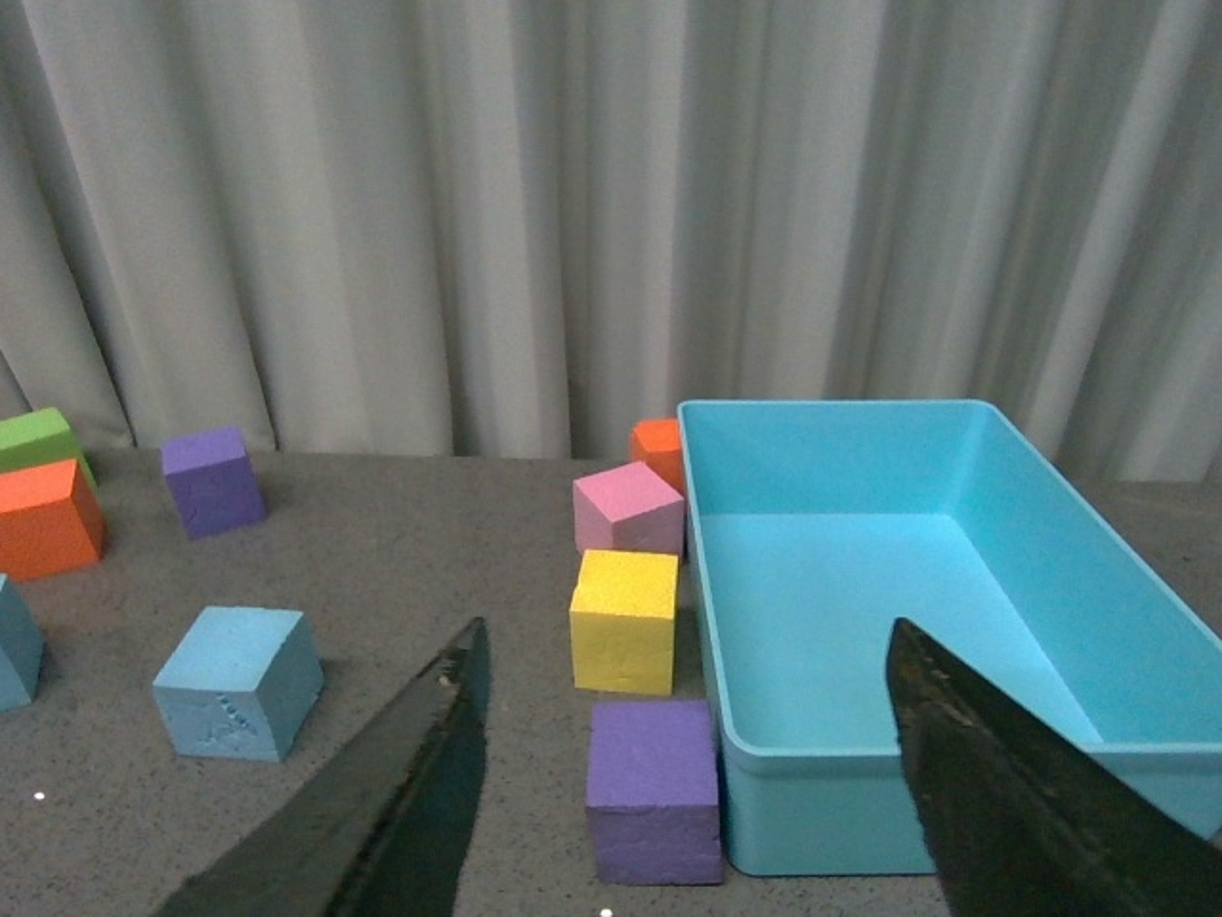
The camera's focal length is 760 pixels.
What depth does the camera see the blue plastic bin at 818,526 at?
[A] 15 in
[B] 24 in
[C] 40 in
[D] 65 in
B

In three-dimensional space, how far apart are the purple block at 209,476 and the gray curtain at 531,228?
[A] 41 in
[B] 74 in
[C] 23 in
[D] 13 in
D

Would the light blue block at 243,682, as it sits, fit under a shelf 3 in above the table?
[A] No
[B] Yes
B

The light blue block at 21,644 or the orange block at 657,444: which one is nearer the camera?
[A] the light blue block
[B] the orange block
A

